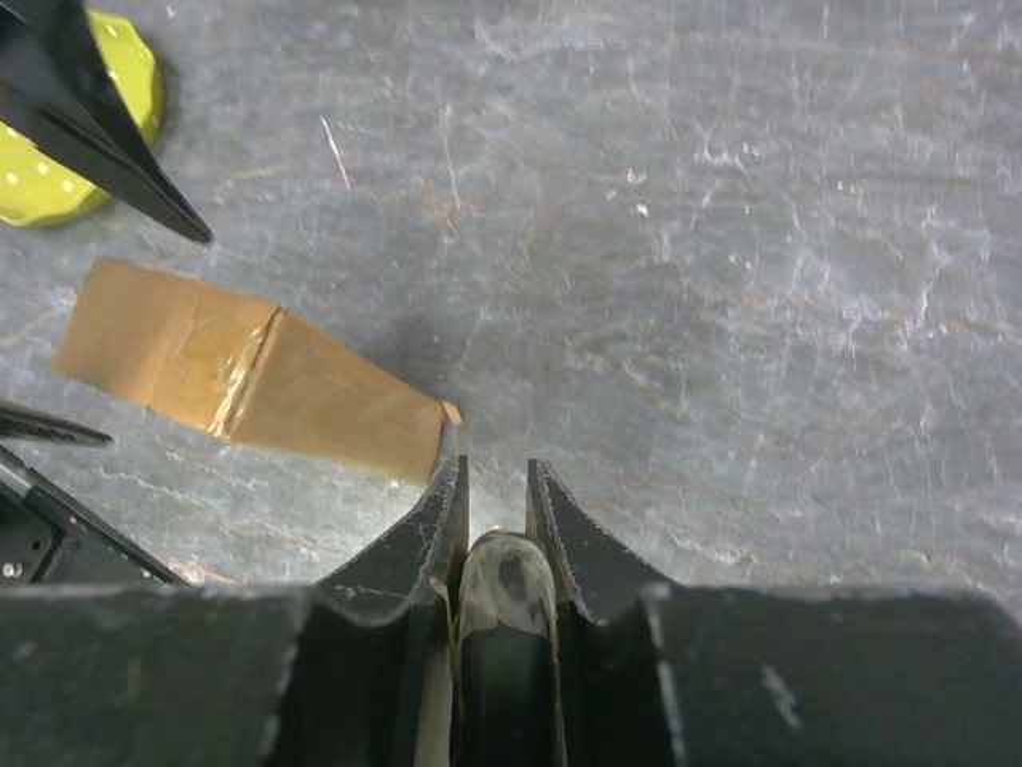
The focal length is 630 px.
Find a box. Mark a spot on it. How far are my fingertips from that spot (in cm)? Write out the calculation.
Where the fingertips would meet: pixel (500, 472), depth ≈ 14.9 cm
Box: pixel (221, 360), depth ≈ 22.2 cm
Ahead = object depth - fingertip depth = 22.2 - 14.9 = 7.3 cm
Right of the fingertips ≈ -10.1 cm
Down from the fingertips ≈ -3.0 cm
Total distance = √(ahead² + right² + down²) = √(7.3² + (-10.1)² + (-3.0)²) = 12.8 cm
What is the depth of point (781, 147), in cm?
38.7
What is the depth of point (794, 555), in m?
0.335
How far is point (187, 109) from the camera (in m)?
0.504
